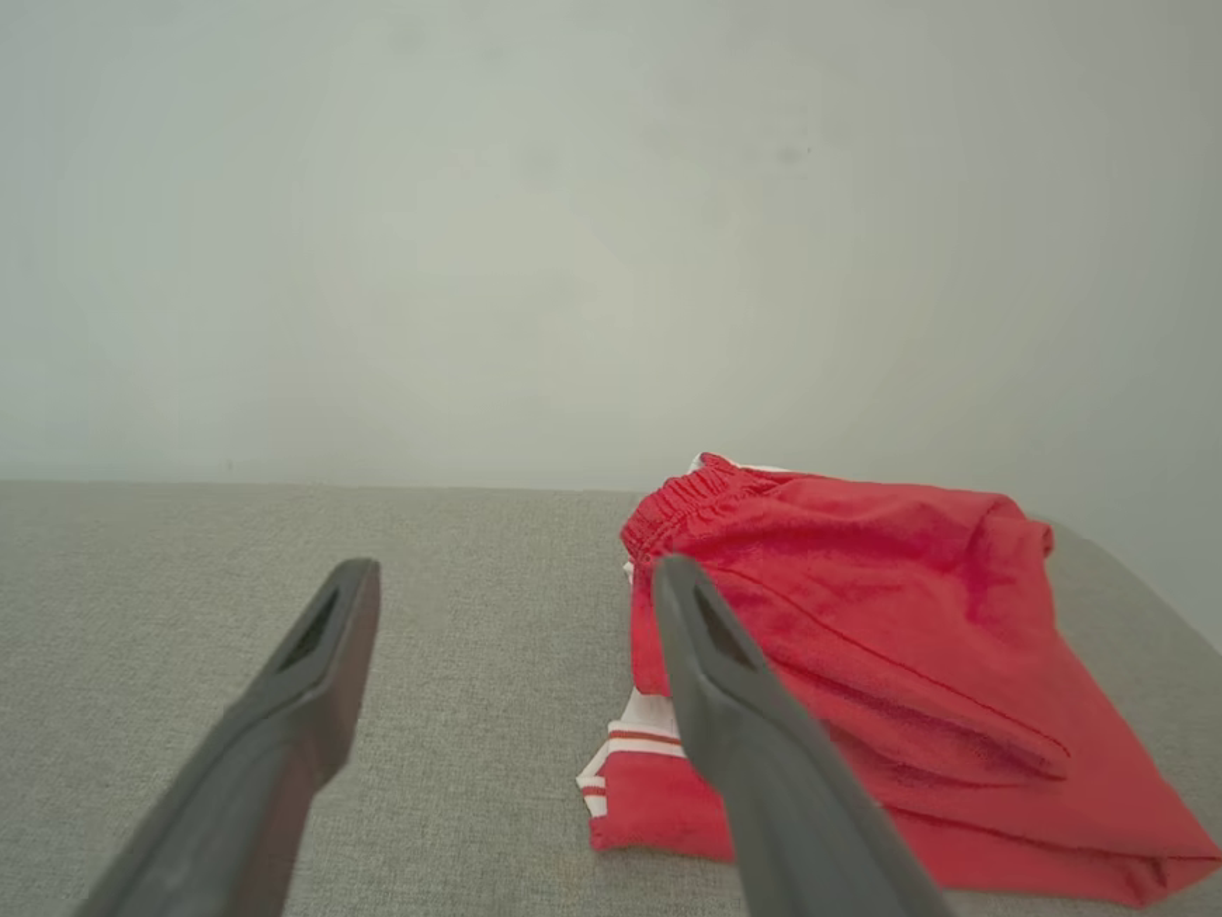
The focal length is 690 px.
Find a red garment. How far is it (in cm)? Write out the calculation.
Pixel: (878, 577)
Opposite edges: (660, 489), (1218, 848)
Size in the image = sqrt((1218 - 660)**2 + (848 - 489)**2) = 664 px
True size ~ 20.9 cm
Depth = focal length * true size / size in the image = 690 * 20.9 / 664 = 21.7 cm
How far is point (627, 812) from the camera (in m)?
0.221
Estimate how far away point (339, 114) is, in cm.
49.6
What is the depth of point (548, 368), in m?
0.575
